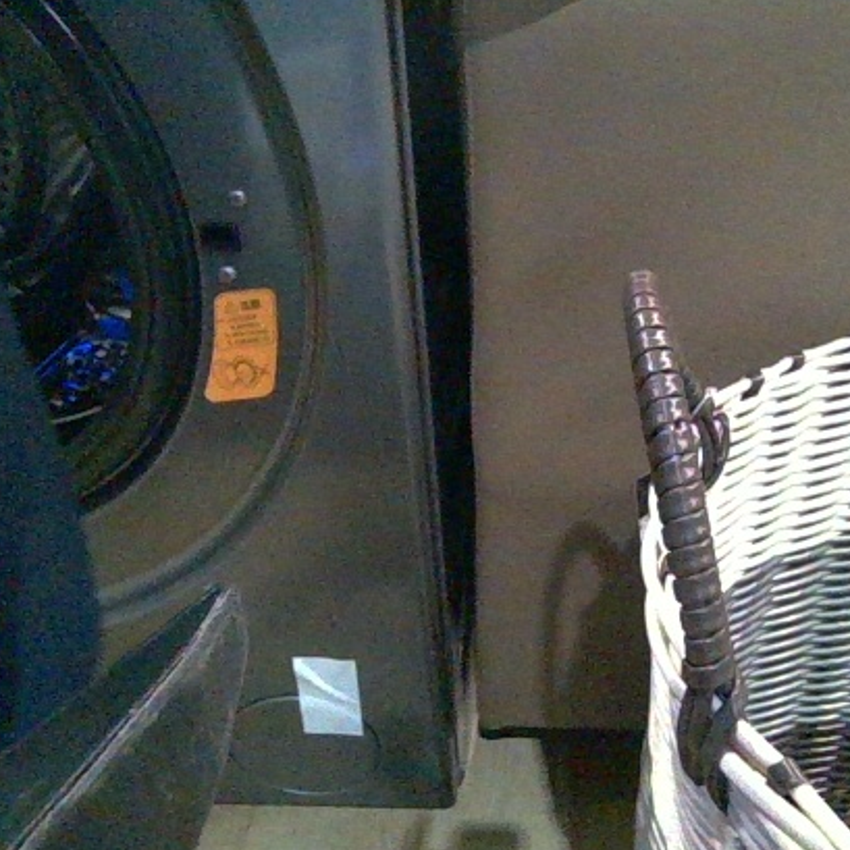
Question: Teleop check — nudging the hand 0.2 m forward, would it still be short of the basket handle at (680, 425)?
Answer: No

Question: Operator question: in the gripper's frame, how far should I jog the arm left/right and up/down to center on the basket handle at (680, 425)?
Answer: 3.6 cm to the right, 3.3 cm down

